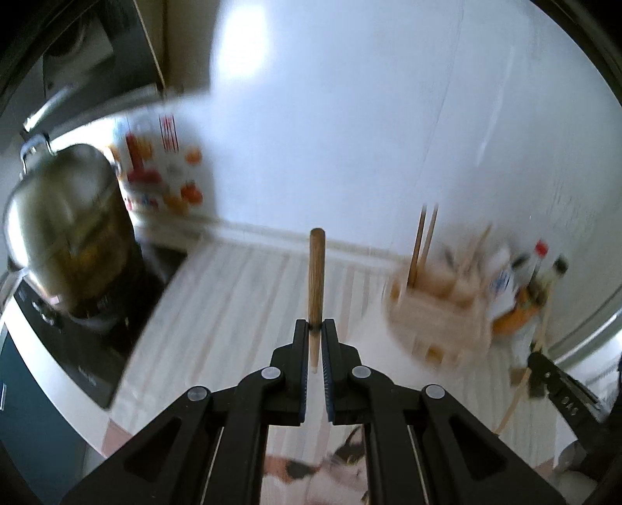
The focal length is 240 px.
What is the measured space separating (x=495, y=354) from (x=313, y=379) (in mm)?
419

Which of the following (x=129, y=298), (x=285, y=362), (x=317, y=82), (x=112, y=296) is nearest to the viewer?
(x=285, y=362)

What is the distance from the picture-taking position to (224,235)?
52.7 centimetres

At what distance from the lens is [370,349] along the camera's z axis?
240 millimetres

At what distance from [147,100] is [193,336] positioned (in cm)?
40.3

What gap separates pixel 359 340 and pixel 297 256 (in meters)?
0.290

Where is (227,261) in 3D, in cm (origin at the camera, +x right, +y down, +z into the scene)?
(-18.7, -0.4, 49.6)

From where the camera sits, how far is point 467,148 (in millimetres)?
287

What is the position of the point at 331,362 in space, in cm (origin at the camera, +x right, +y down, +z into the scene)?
(0.7, 3.6, 8.2)

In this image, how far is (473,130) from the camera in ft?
0.858

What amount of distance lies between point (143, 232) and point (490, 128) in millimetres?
798

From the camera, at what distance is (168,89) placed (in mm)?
230

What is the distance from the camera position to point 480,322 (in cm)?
22.2

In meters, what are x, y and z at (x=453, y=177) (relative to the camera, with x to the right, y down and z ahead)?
(0.236, -0.144, 0.331)

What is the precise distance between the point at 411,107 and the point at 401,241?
266mm

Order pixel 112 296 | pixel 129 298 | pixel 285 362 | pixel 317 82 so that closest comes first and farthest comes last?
pixel 285 362, pixel 317 82, pixel 112 296, pixel 129 298

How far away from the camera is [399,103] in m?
0.269

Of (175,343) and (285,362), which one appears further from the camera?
(175,343)

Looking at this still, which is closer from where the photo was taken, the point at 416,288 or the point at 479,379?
the point at 416,288

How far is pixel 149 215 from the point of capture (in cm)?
53.3

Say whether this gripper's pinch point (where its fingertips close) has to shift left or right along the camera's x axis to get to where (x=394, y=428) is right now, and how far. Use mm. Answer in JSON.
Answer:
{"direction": "right", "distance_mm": 21}

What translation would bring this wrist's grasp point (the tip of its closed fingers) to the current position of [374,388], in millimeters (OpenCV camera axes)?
(20, 4, -65)

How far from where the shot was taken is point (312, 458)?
0.267m

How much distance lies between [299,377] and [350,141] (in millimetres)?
351

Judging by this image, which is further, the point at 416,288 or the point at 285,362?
the point at 416,288

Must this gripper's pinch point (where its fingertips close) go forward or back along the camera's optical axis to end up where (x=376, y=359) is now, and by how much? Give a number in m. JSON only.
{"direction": "forward", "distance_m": 0.102}

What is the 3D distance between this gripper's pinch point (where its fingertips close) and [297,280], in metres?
0.356
